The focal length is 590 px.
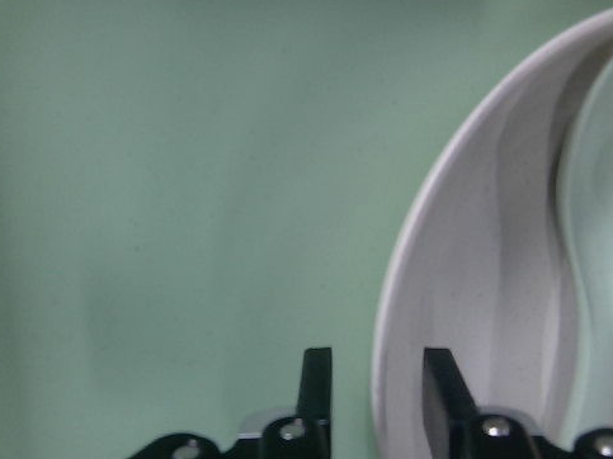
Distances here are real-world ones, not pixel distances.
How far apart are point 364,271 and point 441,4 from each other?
0.071 meters

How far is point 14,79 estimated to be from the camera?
12.7 centimetres

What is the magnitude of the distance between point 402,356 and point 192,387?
0.054 meters

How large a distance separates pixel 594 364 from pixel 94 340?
0.139 m

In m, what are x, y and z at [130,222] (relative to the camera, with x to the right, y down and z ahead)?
(-0.040, -0.002, 0.136)

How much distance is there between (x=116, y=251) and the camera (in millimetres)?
138

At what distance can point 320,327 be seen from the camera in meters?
0.151

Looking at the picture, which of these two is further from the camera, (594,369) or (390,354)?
(594,369)

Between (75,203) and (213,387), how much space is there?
0.054 meters

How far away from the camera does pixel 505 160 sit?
0.154 m

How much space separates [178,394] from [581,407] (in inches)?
4.66

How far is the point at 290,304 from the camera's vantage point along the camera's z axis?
0.483ft

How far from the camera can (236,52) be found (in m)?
0.134

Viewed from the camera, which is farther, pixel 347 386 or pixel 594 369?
pixel 594 369

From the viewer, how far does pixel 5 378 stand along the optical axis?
0.137 m

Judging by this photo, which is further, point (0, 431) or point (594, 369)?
point (594, 369)

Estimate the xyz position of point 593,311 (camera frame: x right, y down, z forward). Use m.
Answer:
(0.084, 0.024, 0.168)

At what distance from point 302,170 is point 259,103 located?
19 millimetres

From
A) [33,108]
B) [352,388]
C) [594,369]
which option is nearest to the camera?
[33,108]

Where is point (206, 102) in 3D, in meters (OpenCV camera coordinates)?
(-0.022, -0.028, 0.132)

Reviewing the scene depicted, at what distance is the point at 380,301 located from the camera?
14.7 centimetres

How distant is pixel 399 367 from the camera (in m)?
0.151

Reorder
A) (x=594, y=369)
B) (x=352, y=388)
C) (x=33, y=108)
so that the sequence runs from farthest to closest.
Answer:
(x=594, y=369) > (x=352, y=388) > (x=33, y=108)
